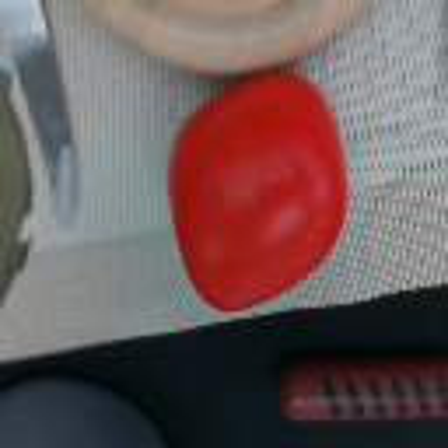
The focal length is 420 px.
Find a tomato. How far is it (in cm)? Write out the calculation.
Location: (260, 190)
Opposite edges: (173, 218), (346, 161)
Size in pixels = √((346 − 173)² + (218 − 161)²) = 182 px
Real size ≈ 5.4 cm
Depth = focal length × real size ÷ size in pixels = 420 × 5.4 ÷ 182 = 12.5 cm
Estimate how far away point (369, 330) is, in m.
0.193
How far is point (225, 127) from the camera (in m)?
0.123
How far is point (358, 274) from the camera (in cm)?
17.9
